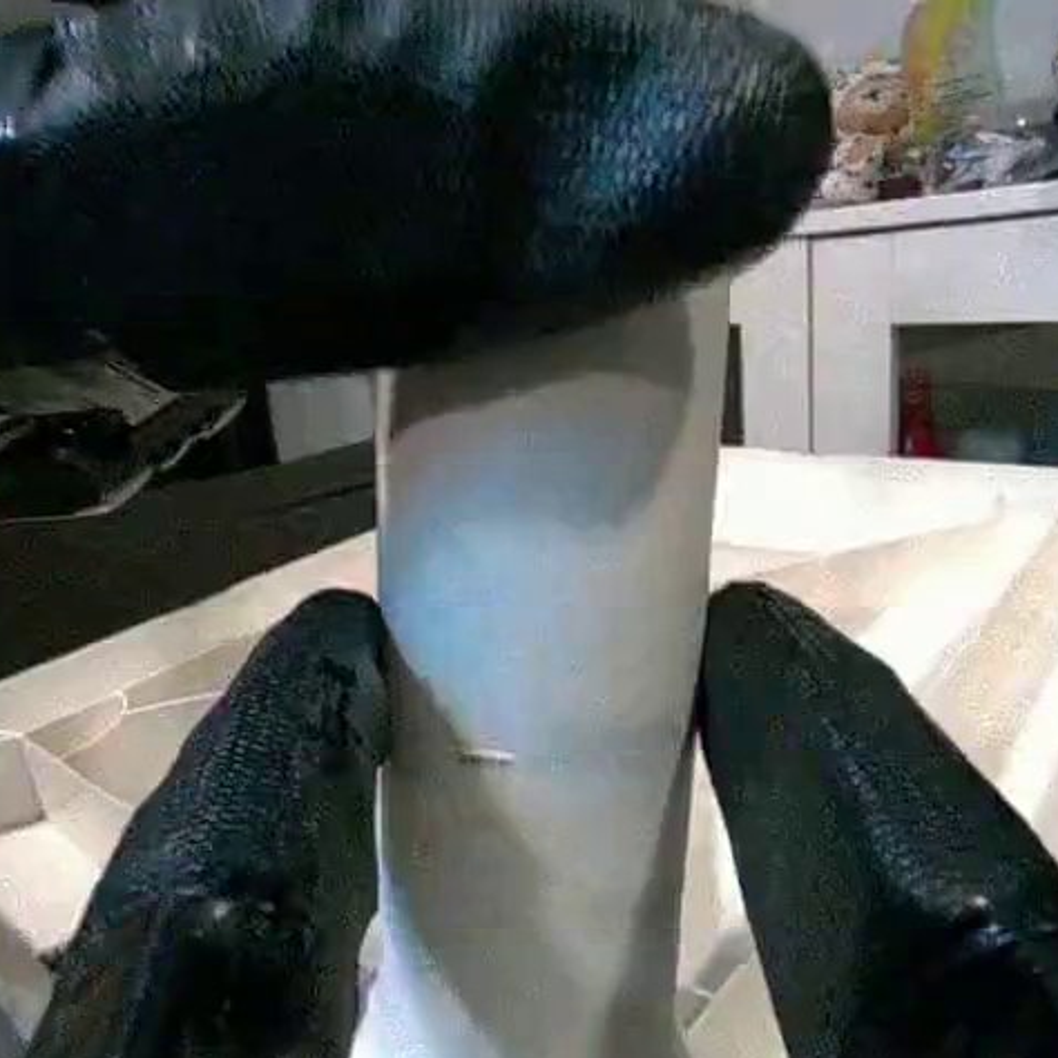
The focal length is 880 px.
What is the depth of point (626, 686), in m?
0.092
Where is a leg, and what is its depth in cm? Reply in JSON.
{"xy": [539, 670], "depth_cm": 9.0}
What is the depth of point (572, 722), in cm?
9.1
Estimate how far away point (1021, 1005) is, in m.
0.056
